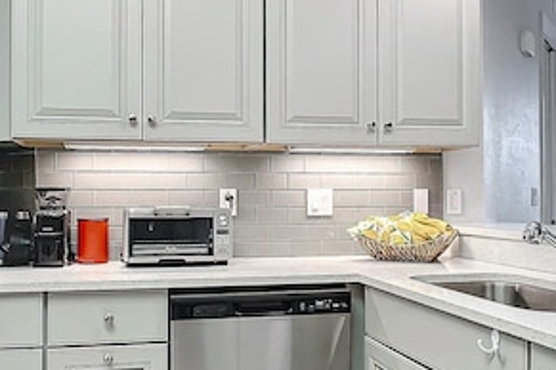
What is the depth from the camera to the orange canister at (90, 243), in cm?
268.8
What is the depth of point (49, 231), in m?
2.566
